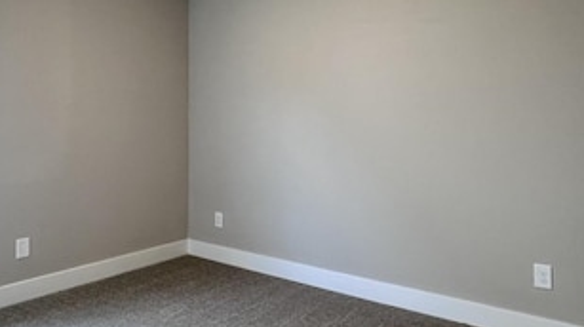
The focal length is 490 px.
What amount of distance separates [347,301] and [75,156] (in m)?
2.11

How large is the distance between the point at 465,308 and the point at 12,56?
124 inches

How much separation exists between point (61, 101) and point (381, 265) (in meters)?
2.41

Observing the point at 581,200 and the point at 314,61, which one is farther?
the point at 314,61

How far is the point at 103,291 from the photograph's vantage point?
11.0ft

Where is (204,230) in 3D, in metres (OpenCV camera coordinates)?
(-0.76, 0.56, 4.19)

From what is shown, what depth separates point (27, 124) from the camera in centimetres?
310

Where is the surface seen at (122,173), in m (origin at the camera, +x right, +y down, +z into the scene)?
(-1.31, 0.07, 3.72)

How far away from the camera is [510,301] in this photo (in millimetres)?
2801

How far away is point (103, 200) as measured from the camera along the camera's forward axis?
3.60 m

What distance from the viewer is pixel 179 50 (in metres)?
4.07

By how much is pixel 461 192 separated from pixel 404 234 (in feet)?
1.50

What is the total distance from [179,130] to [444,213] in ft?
7.47

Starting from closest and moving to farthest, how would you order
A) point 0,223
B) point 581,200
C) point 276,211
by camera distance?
point 581,200, point 0,223, point 276,211

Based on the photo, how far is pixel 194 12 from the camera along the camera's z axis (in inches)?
160

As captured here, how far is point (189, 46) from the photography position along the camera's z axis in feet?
13.5

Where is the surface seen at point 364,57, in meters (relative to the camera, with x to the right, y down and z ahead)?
(0.47, -0.71, 3.20)

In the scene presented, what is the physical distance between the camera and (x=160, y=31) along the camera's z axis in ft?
12.8

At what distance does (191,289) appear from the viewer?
135 inches

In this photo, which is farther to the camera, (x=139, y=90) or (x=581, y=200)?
(x=139, y=90)

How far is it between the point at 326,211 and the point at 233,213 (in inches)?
34.9

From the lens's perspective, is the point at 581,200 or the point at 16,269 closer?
the point at 581,200

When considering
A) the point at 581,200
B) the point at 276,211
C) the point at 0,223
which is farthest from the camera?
the point at 276,211
